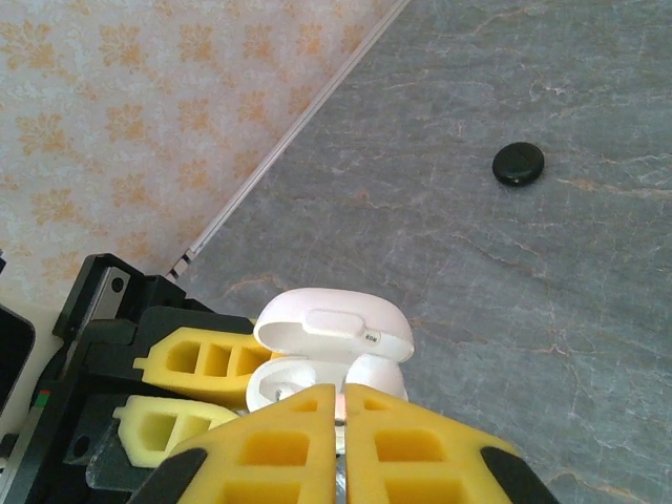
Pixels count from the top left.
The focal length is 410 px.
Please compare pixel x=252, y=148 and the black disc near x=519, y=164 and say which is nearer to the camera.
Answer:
black disc near x=519, y=164
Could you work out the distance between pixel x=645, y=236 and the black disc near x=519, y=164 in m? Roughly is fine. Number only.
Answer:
0.13
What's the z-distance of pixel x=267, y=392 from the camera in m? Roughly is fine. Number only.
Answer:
0.12
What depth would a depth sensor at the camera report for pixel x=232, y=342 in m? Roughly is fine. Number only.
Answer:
0.14
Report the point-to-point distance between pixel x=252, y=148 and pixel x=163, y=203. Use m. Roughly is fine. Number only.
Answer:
0.17
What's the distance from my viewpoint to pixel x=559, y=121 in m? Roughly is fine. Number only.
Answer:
0.43
